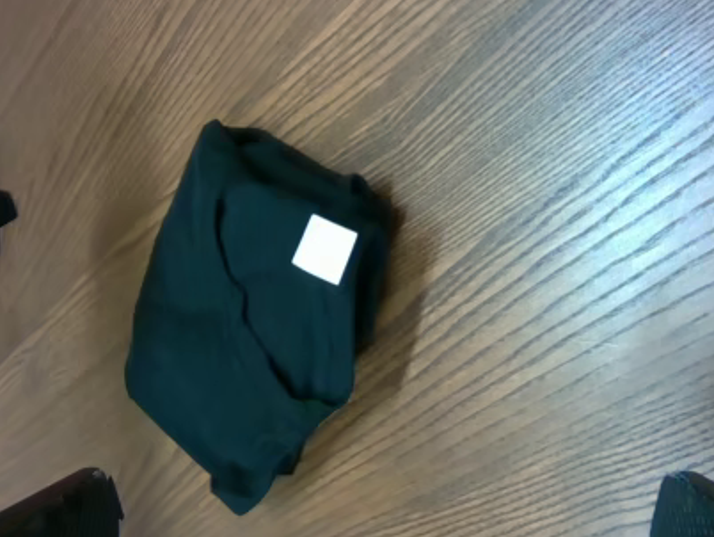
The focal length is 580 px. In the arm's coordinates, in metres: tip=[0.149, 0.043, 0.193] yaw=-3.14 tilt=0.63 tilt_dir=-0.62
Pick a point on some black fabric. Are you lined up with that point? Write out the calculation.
Black fabric: pixel (251, 329)
Spot straight below the gripper: (612, 334)
Offset right in the picture ≈ -0.219 m
Offset up in the picture ≈ -0.014 m
Picture right, in the arm's axes = (cos(yaw), sin(yaw)) = (cos(-3.14), sin(-3.14)) = (-1.000, -0.002)
Picture up, in the arm's axes = (-sin(yaw), cos(yaw)) = (0.002, -1.000)
Move = offset right * picture right + offset up * picture up = -0.219 * (-1.000, -0.002) + (-0.014) * (0.002, -1.000) = (0.219, 0.014) m
Target = tip + move = (0.149, 0.043) + (0.219, 0.014) = (0.368, 0.057) m
Length of the move = sqrt(0.219^2 + 0.014^2) = 0.219 m
Lined up (within 0.02 m)? 0.219 >= 0.02, so no
